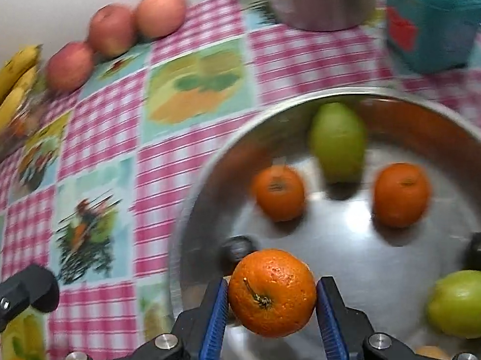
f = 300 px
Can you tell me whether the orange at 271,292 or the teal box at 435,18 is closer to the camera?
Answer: Looking at the orange at 271,292 and the teal box at 435,18, the camera sits closer to the orange.
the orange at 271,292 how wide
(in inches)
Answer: The physical width of the orange at 271,292 comes out to 1.3in.
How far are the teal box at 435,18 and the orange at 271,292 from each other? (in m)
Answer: The straight-line distance between the teal box at 435,18 and the orange at 271,292 is 0.219m.
